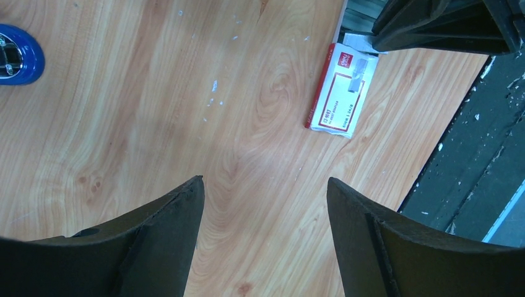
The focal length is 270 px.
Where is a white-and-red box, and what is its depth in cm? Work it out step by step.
Location: (348, 69)
Opposite edges: (329, 133), (355, 50)
Size in pixels = sqrt((355 - 329)^2 + (133 - 50)^2) = 87 px
Real size: about 6.6 cm
Depth = focal length * real size / size in pixels = 270 * 6.6 / 87 = 20.5 cm
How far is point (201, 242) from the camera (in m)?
0.24
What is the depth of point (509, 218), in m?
0.30
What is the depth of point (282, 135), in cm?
22.4
